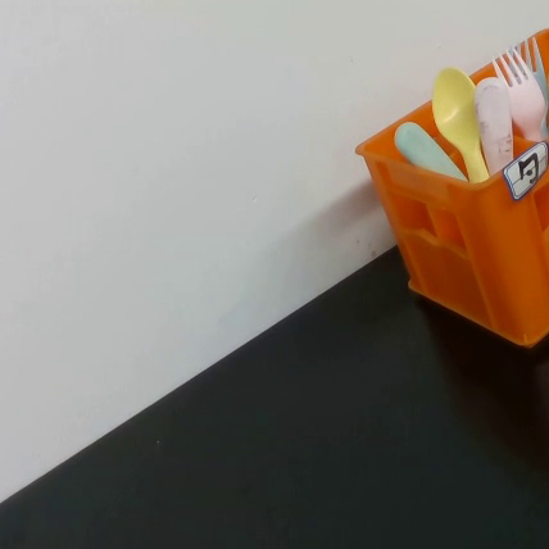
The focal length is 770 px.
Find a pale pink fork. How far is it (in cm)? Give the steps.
Position in the image: (526, 96)
Edges: (510, 101), (540, 90)
Size in pixels = √((540 − 510)² + (101 − 90)²) = 32 px
Actual size ≈ 2.2 cm
Distance = focal length × actual size / size in pixels = 770 × 2.2 / 32 = 52.9 cm
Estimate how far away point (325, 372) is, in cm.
57.8
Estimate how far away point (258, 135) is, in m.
0.601
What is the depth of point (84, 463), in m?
0.588
